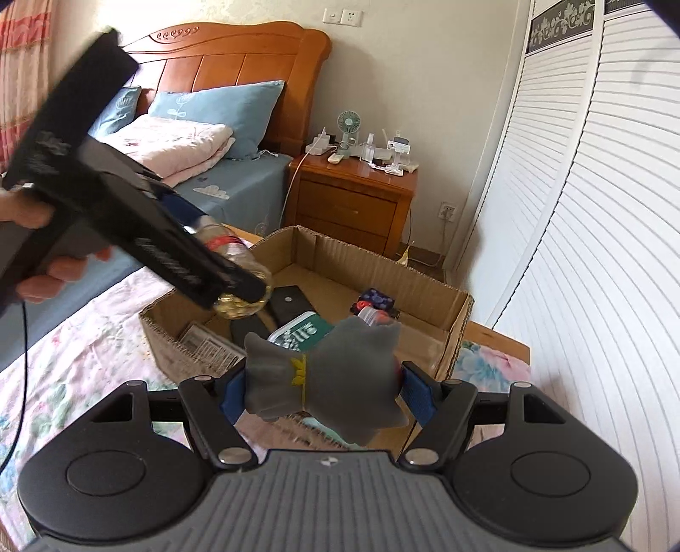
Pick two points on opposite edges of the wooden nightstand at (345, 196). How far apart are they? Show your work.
Real size: about 44.5 cm
Opposite edges: (293, 181), (406, 215)
Apparent size = sqrt((406 - 293)^2 + (215 - 181)^2) = 118 px
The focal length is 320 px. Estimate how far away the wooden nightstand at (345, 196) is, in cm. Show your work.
Depth = focal length * real size / apparent size = 320 * 44.5 / 118 = 120.7 cm
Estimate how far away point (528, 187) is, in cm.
76.6
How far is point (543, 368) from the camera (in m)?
0.465
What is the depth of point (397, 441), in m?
0.250
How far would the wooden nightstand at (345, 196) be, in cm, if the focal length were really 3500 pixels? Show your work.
Depth = focal length * real size / apparent size = 3500 * 44.5 / 118 = 1319.9 cm
